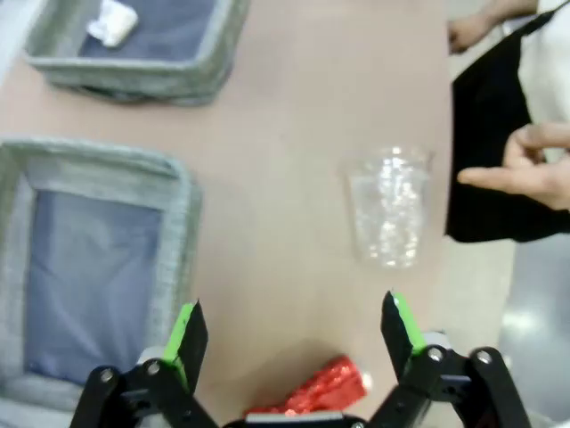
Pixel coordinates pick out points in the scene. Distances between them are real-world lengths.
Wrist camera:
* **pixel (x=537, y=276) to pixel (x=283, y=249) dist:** 1617 mm.
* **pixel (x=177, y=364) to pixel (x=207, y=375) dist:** 229 mm.
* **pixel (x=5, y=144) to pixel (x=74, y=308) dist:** 179 mm.
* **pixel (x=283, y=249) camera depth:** 324 mm.
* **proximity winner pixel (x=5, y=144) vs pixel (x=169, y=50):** Pixel (x=5, y=144).
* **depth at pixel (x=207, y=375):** 298 mm.
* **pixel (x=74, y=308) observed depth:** 279 mm.
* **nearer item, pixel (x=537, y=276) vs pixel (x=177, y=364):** Pixel (x=177, y=364).
